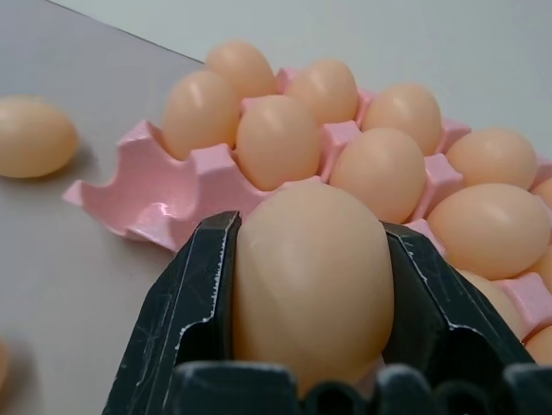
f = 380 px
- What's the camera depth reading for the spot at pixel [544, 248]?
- 6.0 in.
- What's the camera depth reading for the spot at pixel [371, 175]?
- 6.2 in.
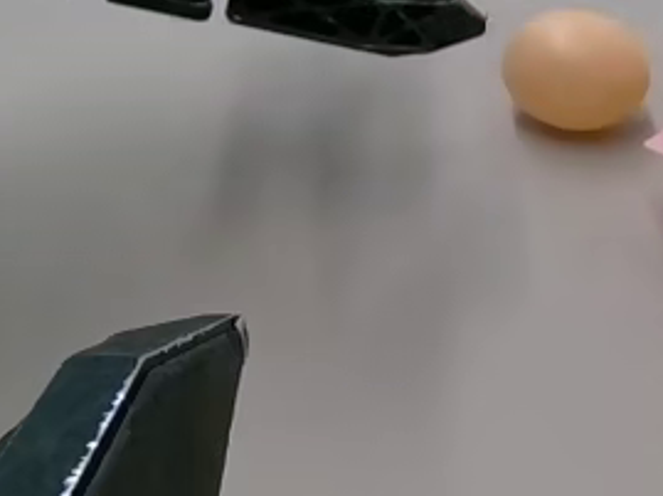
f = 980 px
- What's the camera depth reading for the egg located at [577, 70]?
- 12.2 in.
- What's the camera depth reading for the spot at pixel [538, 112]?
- 12.6 in.
